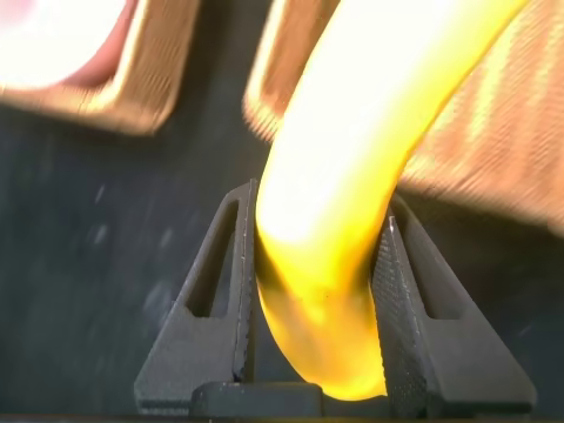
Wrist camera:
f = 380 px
(1) Please tell me the depth of pixel <496, 87> as seen from the camera. Give it in millimetres.
Solution: 257
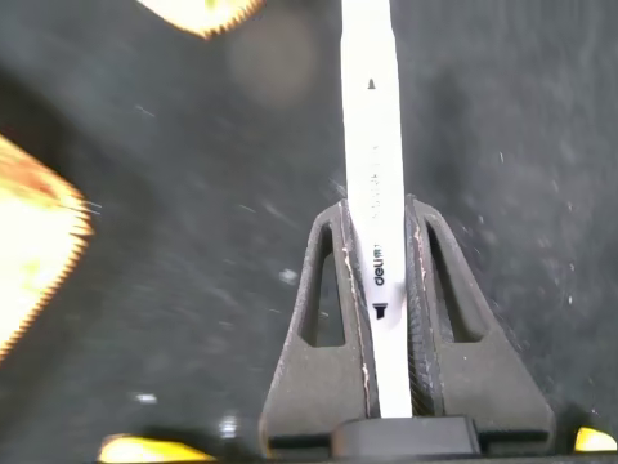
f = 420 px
(2) Please tell me the depth of pixel <443, 370> as seen from the camera. Give it in millimetres.
Solution: 69
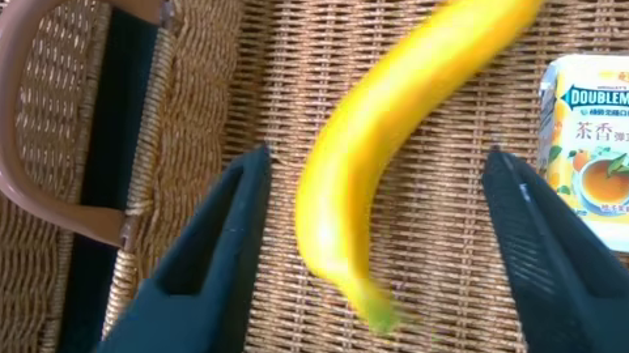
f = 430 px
(3) Please tell me the depth of pixel <288, 77> as seen from the camera. Give it in millimetres.
Solution: 254
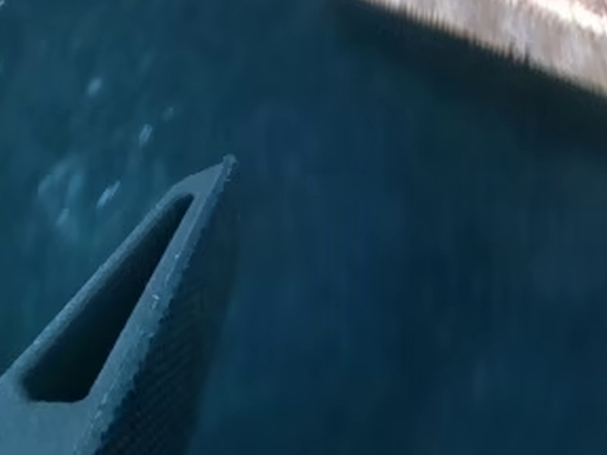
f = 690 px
(4) Please tell me the depth of pixel <374, 186> as seen from the camera. Give it in millimetres.
Solution: 319
